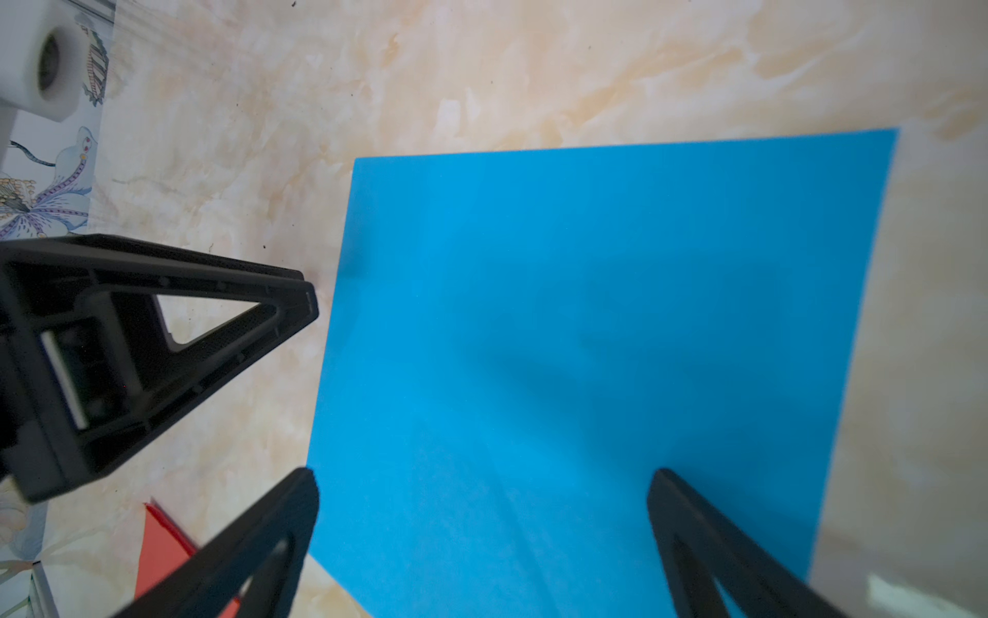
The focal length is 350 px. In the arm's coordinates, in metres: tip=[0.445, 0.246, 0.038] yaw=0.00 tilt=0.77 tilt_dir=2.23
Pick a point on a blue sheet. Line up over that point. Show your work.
Blue sheet: pixel (595, 312)
Spot straight below the gripper: (524, 470)
Error right in the image ≈ 0.025 m
Error up in the image ≈ 0.049 m
Image right, in the arm's axes = (cos(yaw), sin(yaw)) = (cos(0.00), sin(0.00)) = (1.000, 0.000)
Image up, in the arm's axes = (-sin(yaw), cos(yaw)) = (0.000, 1.000)
Move = error right * image right + error up * image up = 0.025 * (1.000, 0.000) + 0.049 * (0.000, 1.000) = (0.025, 0.049) m
Goal = tip + move = (0.445, 0.246) + (0.025, 0.049) = (0.470, 0.295) m
Length of the move = sqrt(0.025^2 + 0.049^2) = 0.055 m
Already lined up (within 0.02 m)? 0.055 >= 0.02, so no
